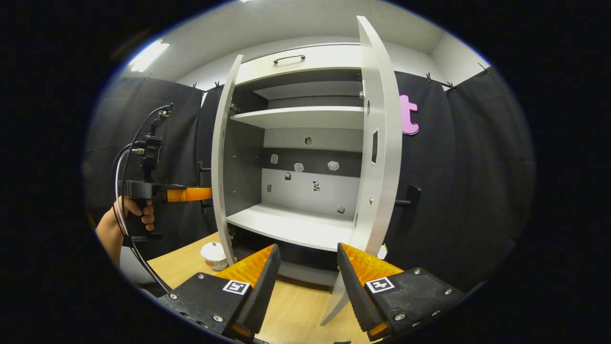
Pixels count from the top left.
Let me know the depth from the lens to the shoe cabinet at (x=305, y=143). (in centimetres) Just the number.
50.1
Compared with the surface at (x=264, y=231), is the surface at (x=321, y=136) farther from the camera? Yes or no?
yes
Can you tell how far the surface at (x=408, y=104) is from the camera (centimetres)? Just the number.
42.9
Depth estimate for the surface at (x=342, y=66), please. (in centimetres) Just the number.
27.0
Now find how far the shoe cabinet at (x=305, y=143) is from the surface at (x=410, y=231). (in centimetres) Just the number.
54.5
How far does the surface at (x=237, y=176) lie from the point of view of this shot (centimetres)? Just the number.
45.9
